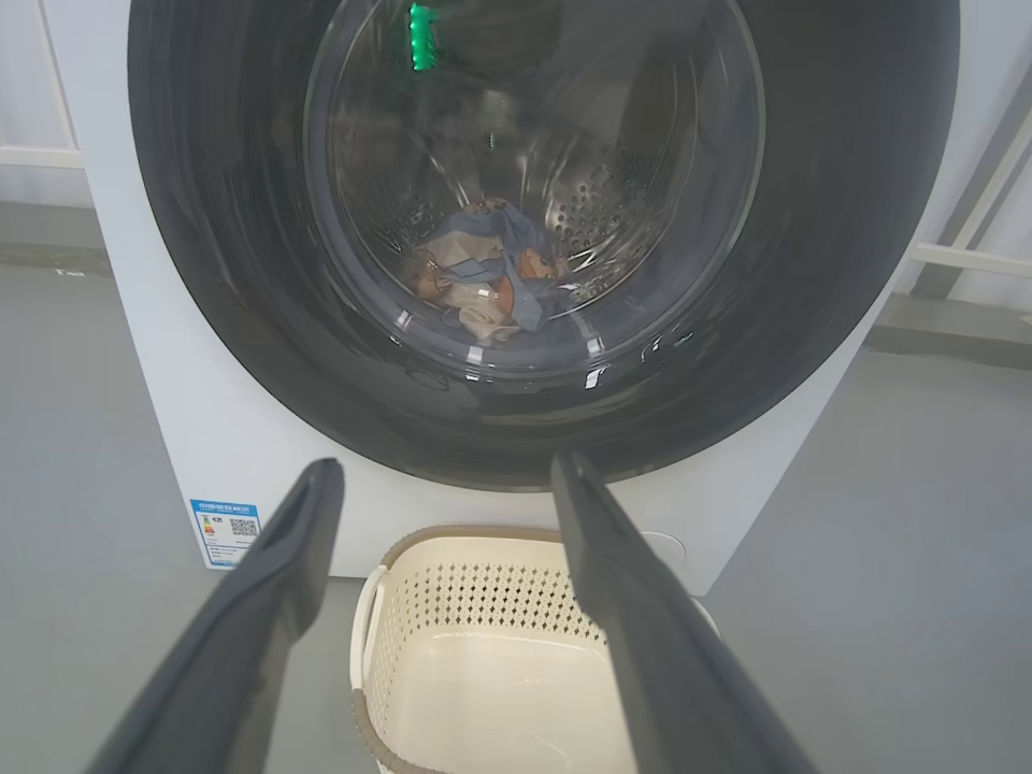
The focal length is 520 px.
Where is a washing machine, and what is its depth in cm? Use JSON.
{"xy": [509, 227], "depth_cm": 43.3}
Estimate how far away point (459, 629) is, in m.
0.540
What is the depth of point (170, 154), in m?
0.296
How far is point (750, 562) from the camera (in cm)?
65.1
